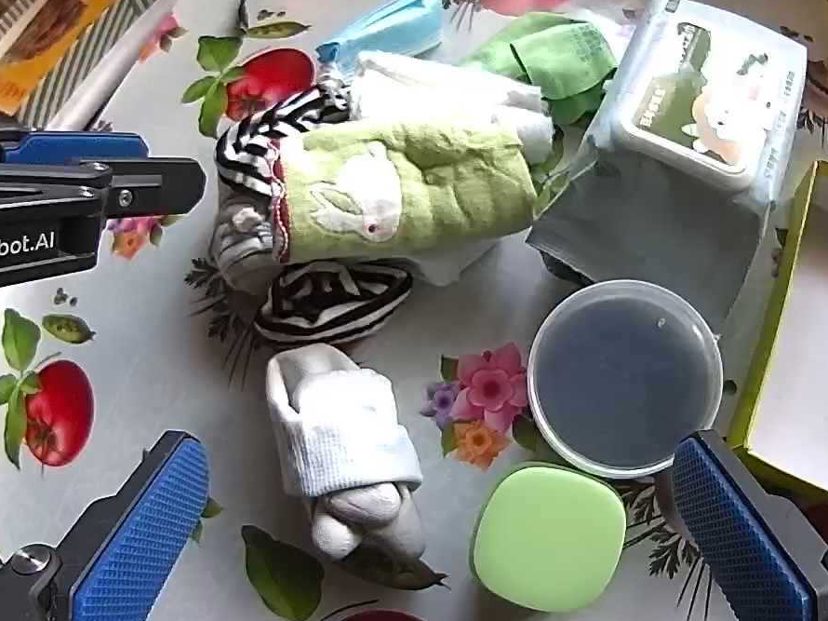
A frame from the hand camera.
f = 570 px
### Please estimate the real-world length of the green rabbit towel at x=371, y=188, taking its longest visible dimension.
4.2 in

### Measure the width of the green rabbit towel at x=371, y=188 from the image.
2.2 in

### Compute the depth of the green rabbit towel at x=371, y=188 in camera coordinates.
8.9 in

